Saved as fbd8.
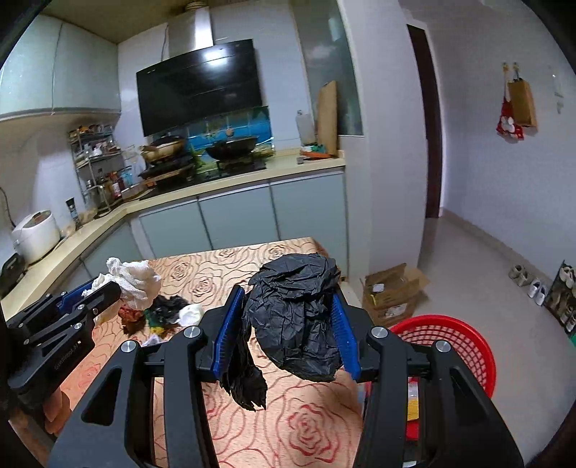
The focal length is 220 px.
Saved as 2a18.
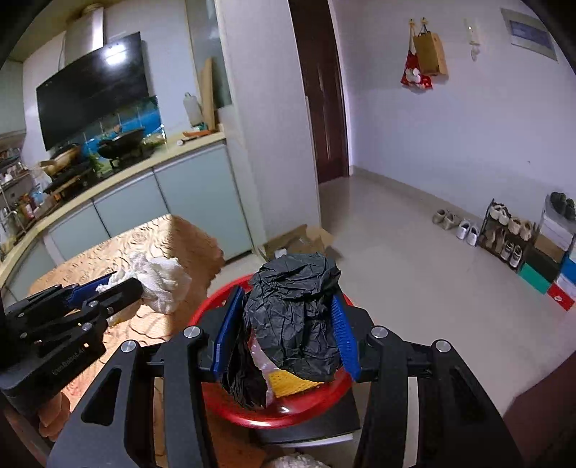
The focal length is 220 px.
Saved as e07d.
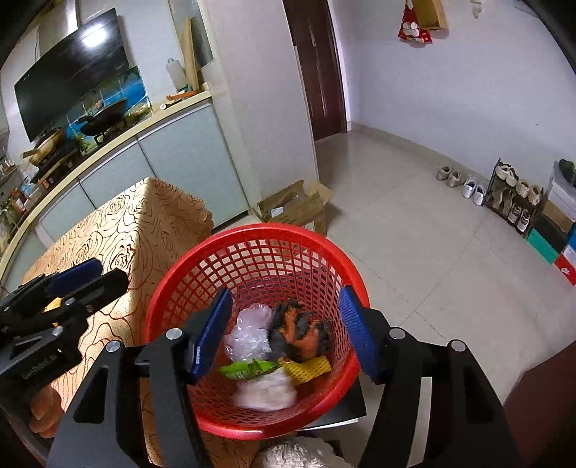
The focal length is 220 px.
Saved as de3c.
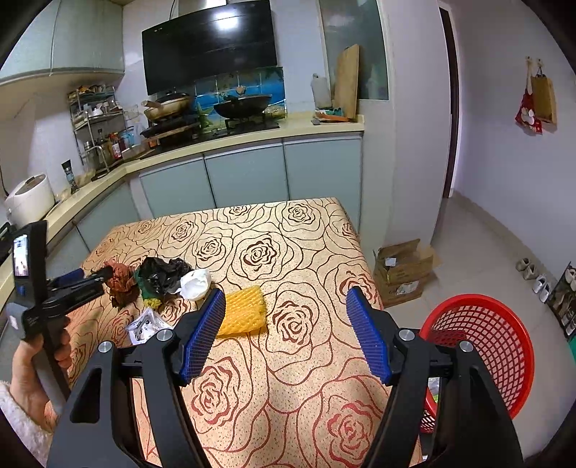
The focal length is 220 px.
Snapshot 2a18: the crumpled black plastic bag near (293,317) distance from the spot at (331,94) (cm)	221
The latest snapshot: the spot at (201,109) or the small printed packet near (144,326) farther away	spot at (201,109)
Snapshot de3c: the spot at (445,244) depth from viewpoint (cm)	129
